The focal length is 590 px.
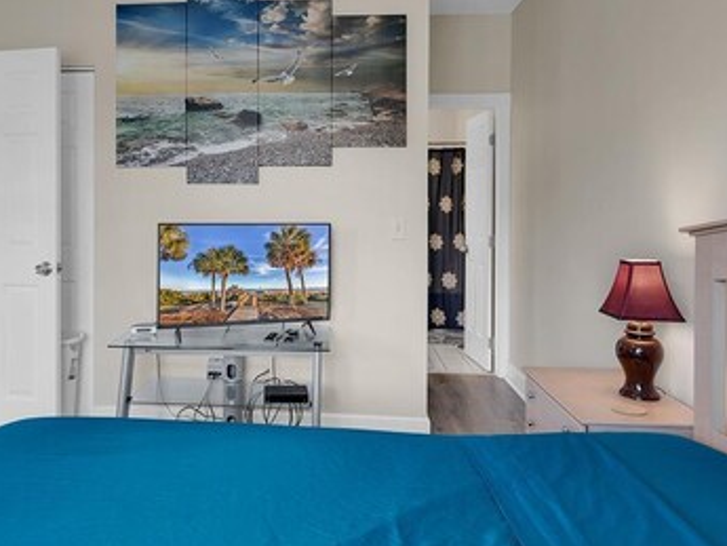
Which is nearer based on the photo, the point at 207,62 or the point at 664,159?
the point at 664,159

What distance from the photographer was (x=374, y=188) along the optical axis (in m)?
3.21

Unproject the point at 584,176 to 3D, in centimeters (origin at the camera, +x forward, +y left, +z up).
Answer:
(308, -108, 49)

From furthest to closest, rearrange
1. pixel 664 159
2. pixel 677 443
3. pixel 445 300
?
pixel 445 300 → pixel 664 159 → pixel 677 443

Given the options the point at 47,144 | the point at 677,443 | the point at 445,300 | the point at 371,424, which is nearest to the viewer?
the point at 677,443

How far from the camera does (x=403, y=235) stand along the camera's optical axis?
10.6ft

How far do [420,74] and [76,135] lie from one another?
1933mm

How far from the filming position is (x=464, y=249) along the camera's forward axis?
19.3ft

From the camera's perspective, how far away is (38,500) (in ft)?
3.26

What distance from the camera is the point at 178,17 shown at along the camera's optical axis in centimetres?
308

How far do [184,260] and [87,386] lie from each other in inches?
38.3

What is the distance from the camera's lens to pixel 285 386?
3.02 meters

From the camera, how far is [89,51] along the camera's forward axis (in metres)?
3.08

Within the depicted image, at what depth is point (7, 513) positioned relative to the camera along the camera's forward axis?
0.94 m

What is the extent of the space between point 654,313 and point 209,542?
1.67 metres

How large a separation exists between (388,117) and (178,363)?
5.84 ft

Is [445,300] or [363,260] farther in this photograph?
[445,300]

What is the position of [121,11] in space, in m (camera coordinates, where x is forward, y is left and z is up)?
(3.07, 1.36, 1.46)

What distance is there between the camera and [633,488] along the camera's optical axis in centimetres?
116

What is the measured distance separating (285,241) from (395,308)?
707 millimetres

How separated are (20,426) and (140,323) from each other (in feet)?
6.00

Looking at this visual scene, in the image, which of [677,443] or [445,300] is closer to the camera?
[677,443]

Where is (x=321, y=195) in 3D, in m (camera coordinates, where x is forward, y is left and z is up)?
(3.20, 0.25, 0.43)
